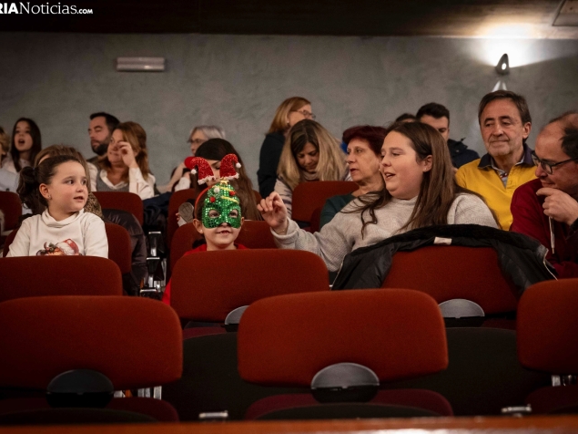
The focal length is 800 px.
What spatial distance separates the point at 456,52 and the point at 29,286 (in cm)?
549

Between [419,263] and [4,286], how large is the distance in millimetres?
1207

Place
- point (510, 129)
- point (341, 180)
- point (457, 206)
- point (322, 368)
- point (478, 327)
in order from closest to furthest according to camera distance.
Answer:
1. point (322, 368)
2. point (478, 327)
3. point (457, 206)
4. point (510, 129)
5. point (341, 180)

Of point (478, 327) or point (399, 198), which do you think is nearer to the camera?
point (478, 327)

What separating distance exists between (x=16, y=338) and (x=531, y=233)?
1759 millimetres

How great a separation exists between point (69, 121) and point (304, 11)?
223 cm

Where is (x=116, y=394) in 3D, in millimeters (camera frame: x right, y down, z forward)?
(-449, 462, 2095)

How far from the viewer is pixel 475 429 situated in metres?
1.01

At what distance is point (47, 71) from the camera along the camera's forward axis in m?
6.95

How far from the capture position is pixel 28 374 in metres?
1.76

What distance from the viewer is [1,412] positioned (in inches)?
72.3

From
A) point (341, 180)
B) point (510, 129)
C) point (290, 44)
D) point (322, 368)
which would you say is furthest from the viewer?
point (290, 44)

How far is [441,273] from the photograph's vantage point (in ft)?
7.49

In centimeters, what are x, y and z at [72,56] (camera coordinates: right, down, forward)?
(-188, -139, 696)

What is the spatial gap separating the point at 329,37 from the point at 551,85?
201 cm

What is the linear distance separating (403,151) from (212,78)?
4361 mm

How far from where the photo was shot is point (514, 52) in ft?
23.2

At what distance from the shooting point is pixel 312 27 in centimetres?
695

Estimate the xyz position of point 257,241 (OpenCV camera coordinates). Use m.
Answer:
(-0.13, 0.10, 3.22)

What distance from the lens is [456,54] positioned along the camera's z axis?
23.2ft

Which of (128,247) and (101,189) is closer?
(128,247)

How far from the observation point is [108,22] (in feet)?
22.3

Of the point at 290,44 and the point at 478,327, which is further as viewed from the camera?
the point at 290,44
